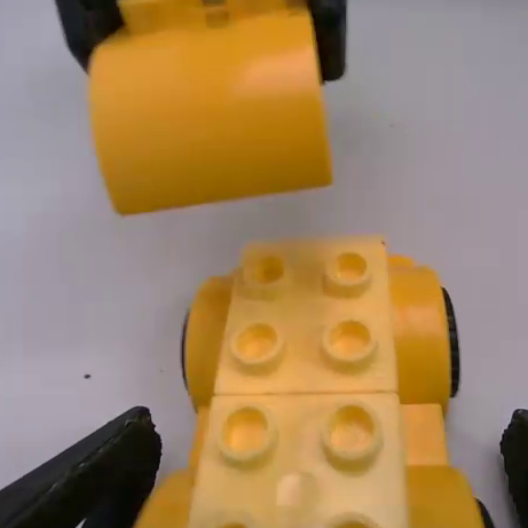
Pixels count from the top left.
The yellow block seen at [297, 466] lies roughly 3 centimeters from the fingertips.
